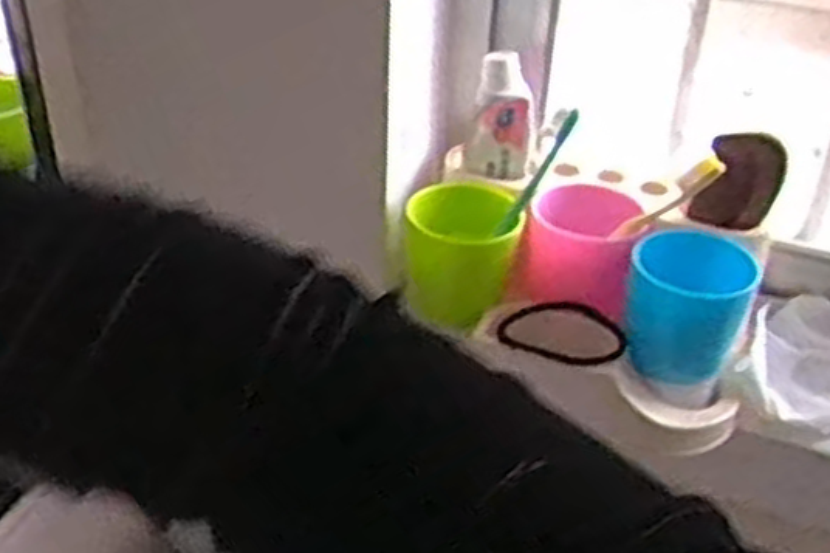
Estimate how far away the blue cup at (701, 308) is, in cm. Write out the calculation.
Endpoints: (690, 228), (691, 388)
Actual span ≈ 10.1 cm
Span in the image = √((691 - 690)² + (388 - 228)²) = 160 px
Focal length ≈ 1090 px
Distance from the camera = focal length × actual span / span in the image = 1090 × 10.1 / 160 = 68.8 cm
